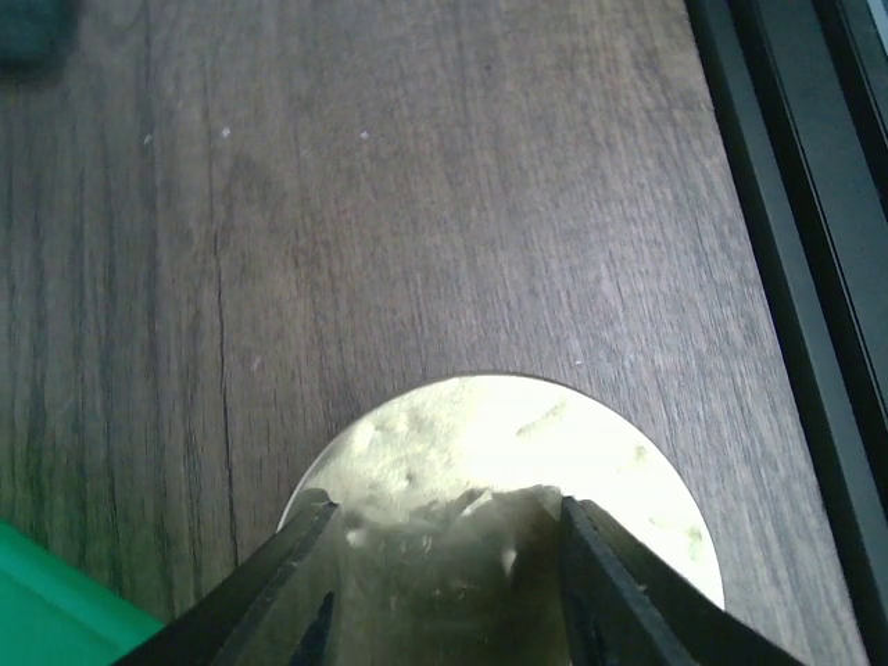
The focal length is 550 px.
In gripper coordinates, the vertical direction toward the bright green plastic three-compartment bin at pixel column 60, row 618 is down.
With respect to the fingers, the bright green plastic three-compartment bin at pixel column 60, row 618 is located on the left.
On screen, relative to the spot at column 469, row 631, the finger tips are higher.
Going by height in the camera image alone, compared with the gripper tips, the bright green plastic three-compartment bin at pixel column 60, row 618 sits lower.
